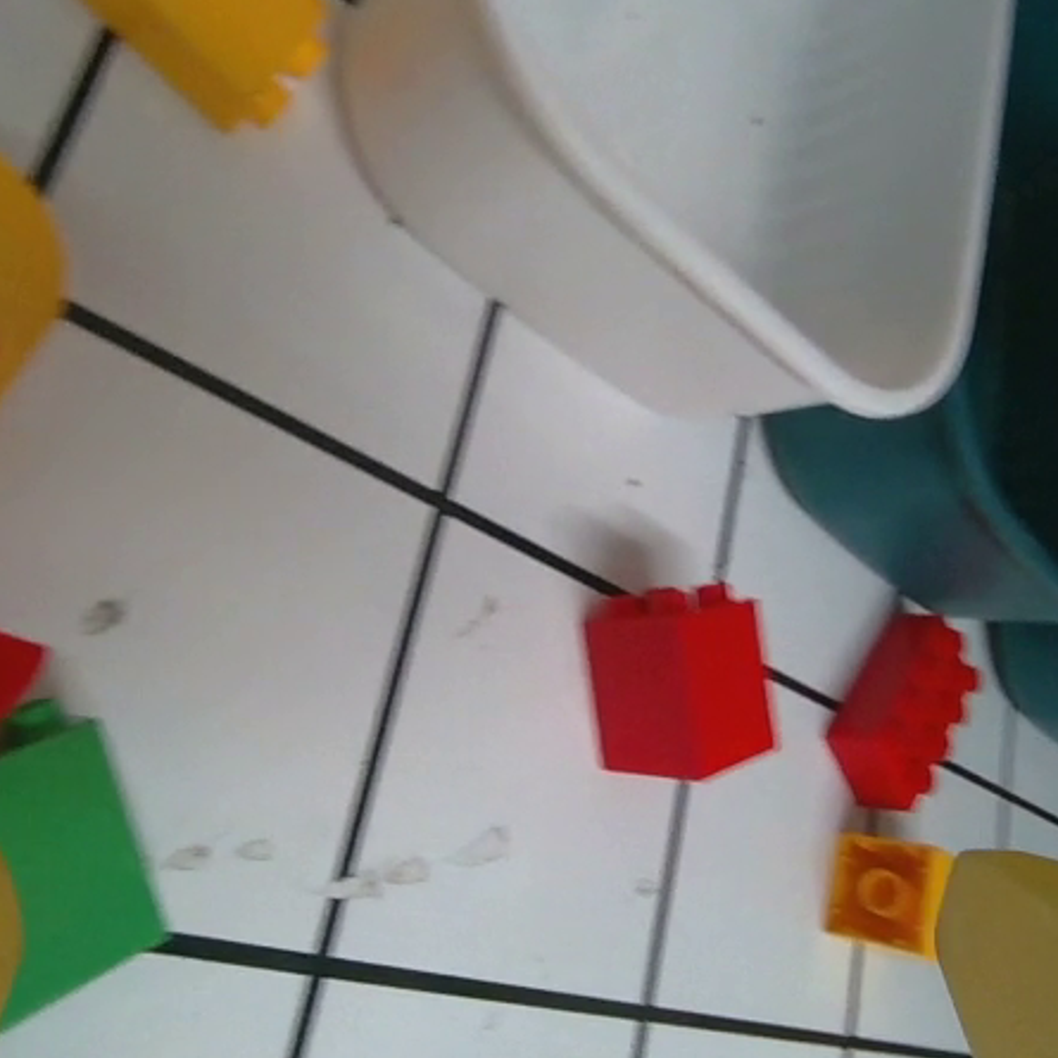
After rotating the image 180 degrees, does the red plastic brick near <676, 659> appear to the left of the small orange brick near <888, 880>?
no
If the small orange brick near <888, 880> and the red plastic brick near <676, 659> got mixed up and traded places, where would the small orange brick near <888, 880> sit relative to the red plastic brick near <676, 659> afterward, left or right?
left
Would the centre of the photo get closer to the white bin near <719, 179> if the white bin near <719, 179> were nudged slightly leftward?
yes
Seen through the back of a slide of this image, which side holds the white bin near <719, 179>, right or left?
left
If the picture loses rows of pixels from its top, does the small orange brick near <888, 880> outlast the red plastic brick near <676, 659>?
yes
